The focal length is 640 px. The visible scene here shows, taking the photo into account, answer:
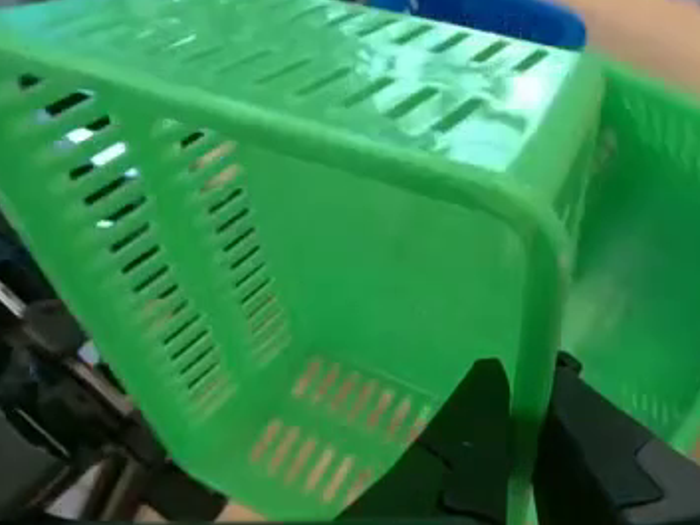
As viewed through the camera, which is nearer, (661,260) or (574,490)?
(574,490)

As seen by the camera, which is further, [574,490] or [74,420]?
[74,420]

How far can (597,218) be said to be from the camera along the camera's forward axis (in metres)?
0.287

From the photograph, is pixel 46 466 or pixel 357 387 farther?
pixel 46 466

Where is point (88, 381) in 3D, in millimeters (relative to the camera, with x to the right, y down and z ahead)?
(-132, 61, 352)

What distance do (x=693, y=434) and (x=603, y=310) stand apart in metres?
0.066

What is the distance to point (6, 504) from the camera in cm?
32.1

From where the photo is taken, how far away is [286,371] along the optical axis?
0.212 meters

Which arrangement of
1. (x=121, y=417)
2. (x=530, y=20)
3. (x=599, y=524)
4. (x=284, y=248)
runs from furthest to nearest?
(x=121, y=417) > (x=530, y=20) > (x=284, y=248) > (x=599, y=524)

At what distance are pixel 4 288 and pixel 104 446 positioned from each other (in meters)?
0.098

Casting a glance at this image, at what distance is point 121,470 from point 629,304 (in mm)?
288

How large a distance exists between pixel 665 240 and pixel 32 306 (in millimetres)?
320

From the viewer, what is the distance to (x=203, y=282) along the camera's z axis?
0.590 feet

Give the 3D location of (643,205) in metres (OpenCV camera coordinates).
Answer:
(0.132, -0.026, 0.273)

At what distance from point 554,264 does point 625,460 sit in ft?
0.075

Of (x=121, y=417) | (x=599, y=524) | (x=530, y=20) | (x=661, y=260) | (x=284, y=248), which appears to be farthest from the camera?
(x=121, y=417)

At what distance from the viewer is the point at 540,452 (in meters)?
0.083

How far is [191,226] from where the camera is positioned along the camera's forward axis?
172 mm

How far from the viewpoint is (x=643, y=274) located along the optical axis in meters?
0.267

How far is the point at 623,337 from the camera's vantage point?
0.269 meters

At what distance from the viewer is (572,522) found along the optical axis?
7.0 cm

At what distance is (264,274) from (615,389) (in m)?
0.167

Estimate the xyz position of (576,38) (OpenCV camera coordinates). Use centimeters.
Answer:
(10.5, -10.5, 28.8)
